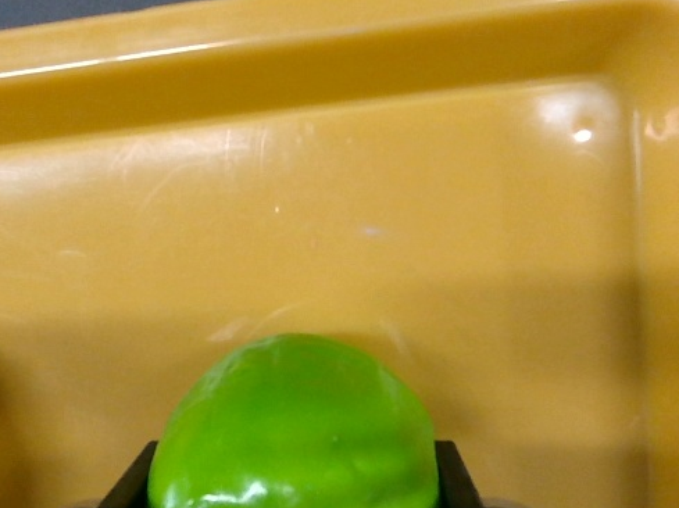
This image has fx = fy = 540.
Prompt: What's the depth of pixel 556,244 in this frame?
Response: around 16.6 cm

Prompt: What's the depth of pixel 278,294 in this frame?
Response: around 17.3 cm

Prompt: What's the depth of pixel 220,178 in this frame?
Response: around 17.2 cm

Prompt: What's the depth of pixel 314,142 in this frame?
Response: around 17.0 cm

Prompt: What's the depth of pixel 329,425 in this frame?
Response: around 11.4 cm

